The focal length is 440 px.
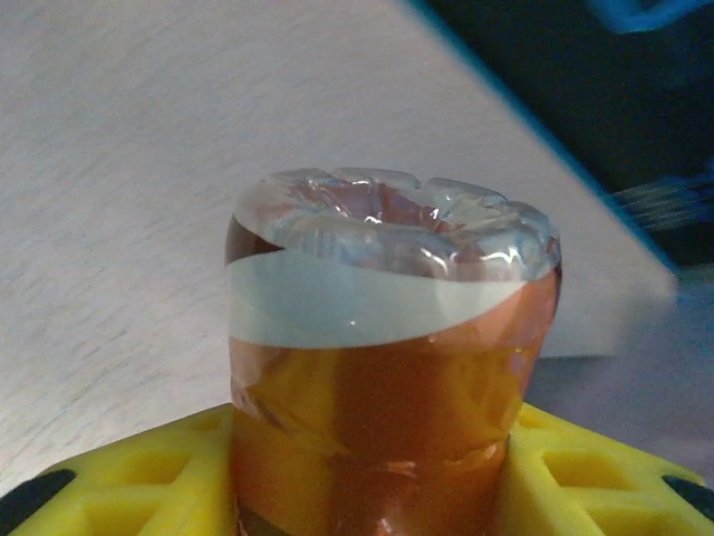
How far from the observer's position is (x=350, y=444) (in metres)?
0.060

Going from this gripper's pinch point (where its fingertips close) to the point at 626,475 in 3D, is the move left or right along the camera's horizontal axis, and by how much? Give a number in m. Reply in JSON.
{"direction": "right", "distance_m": 0.038}

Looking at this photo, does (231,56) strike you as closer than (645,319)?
Yes

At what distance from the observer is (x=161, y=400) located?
30.3cm

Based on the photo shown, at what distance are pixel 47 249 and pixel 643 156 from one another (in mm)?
724

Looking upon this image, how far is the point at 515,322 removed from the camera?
61 millimetres

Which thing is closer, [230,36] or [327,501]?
[327,501]

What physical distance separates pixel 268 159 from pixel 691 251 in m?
0.797

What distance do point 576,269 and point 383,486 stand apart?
2.114 ft

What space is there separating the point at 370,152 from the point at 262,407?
0.399 m

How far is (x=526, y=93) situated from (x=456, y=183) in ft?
0.663

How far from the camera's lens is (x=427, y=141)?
19.21 inches

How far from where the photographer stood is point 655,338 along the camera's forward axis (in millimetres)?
731

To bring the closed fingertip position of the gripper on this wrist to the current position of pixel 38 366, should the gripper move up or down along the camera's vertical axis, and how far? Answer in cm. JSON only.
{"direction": "down", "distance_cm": 2.7}

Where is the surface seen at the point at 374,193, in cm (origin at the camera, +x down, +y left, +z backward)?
(-1.4, -0.3, -8.4)

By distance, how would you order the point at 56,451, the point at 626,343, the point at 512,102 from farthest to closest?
1. the point at 626,343
2. the point at 512,102
3. the point at 56,451

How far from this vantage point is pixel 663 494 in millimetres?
58

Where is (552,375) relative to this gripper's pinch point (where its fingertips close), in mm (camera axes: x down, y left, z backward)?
(106, -252, -465)

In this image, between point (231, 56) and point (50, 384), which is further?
point (231, 56)

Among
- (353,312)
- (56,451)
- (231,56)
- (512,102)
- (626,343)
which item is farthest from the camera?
(626,343)

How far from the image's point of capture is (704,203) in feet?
2.194

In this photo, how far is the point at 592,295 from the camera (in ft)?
2.098

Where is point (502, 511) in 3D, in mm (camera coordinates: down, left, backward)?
(41, -24, -72)

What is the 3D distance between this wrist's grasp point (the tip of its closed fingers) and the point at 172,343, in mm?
258

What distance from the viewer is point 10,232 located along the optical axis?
268 mm

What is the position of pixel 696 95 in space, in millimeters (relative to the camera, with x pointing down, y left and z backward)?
(-207, -410, -519)

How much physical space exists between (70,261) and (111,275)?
2.5 cm
